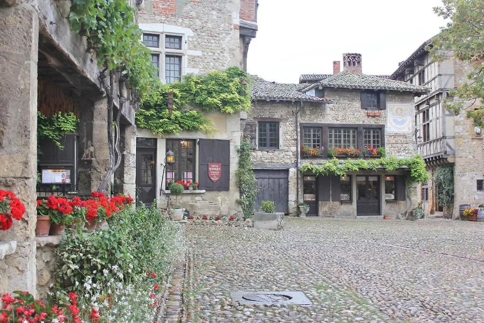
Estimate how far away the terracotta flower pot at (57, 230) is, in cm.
412.3
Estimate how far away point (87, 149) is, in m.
6.70
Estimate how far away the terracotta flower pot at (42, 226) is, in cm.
393.8
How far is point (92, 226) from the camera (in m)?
4.74
